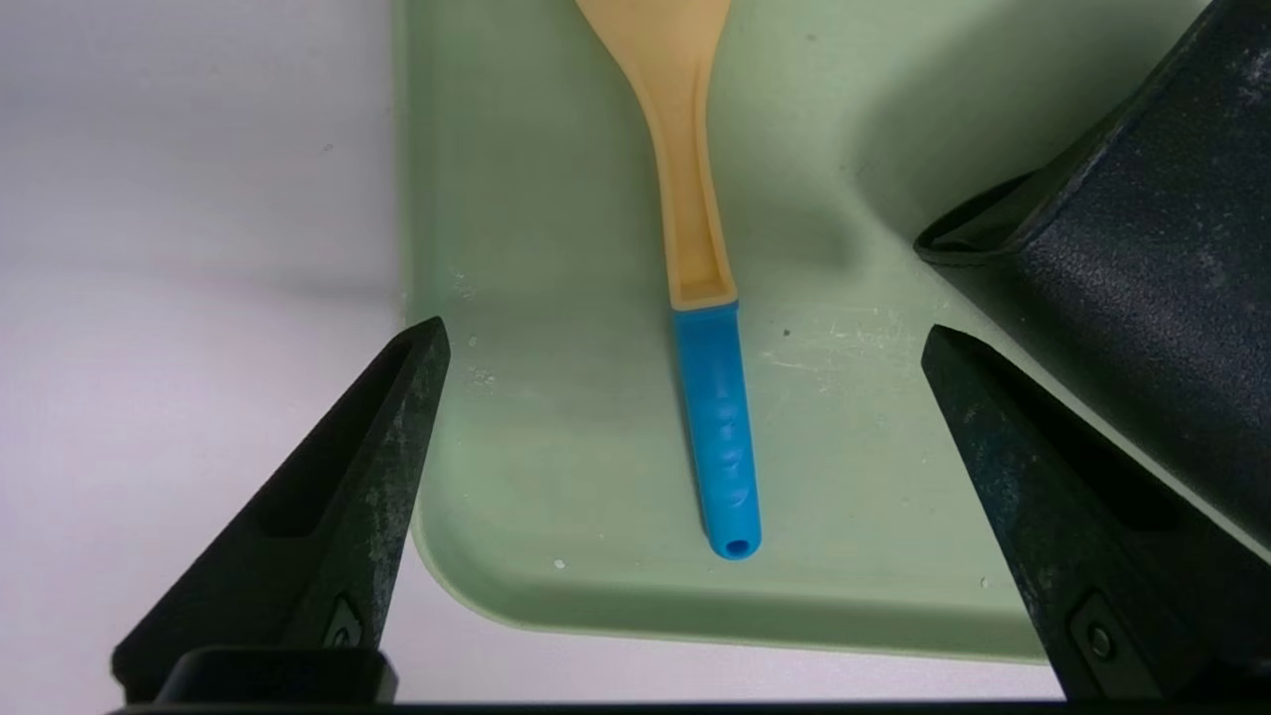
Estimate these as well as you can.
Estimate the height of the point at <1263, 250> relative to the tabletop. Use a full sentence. Measured up from the tabletop, the point at <1263, 250> is at 3.9 cm.
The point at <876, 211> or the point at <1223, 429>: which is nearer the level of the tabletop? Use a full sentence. Of the point at <876, 211> and the point at <1223, 429>, the point at <876, 211> is lower.
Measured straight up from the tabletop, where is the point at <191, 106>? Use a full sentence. Measured up from the tabletop, the point at <191, 106> is at 0.0 cm.
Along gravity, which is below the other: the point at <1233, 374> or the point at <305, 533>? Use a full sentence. The one that's lower is the point at <1233, 374>.
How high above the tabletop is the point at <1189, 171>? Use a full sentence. The point at <1189, 171> is 3.9 cm above the tabletop.
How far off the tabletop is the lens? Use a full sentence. The camera is 14.9 cm above the tabletop.
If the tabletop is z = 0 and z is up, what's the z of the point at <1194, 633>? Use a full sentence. The point at <1194, 633> is 10.1 cm above the tabletop.
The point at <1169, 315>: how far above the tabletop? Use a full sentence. Measured up from the tabletop, the point at <1169, 315> is at 4.0 cm.
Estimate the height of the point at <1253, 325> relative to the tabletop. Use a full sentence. Relative to the tabletop, the height of the point at <1253, 325> is 4.0 cm.
